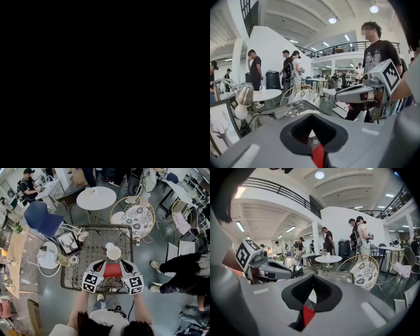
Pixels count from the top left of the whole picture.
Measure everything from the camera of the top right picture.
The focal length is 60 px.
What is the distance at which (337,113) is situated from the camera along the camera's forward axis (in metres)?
1.284

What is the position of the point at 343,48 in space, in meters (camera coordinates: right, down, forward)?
(2.458, -3.089, 4.072)

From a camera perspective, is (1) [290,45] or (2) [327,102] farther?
(1) [290,45]

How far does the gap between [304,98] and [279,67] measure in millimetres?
2628

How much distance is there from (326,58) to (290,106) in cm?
517.2

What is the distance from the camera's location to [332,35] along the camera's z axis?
13.490 feet

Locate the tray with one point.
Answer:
(318, 157)

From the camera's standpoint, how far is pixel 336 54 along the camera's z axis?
13.203 ft

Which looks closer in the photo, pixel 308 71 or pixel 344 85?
pixel 344 85

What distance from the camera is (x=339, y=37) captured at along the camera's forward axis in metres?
4.282

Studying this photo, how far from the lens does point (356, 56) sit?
310.7 centimetres

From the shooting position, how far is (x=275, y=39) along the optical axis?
2.089 metres

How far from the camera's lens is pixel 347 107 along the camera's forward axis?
1.412 meters

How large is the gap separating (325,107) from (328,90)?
1.652 ft

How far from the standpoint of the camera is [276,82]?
2.029m

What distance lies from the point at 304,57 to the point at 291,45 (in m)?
1.160

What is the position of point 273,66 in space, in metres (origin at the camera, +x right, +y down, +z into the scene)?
(-2.052, -0.877, 2.257)

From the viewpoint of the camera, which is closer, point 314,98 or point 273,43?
point 314,98
